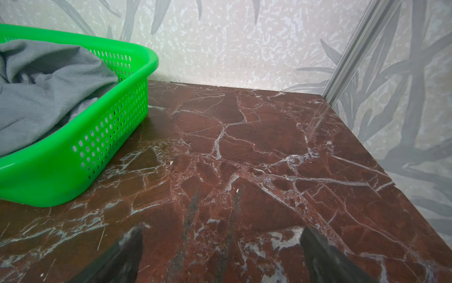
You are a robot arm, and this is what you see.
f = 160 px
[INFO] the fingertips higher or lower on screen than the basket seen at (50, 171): Lower.
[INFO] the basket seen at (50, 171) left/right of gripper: Left.
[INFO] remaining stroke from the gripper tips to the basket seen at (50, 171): 0.060 meters.
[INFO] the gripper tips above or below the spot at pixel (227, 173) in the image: Below.
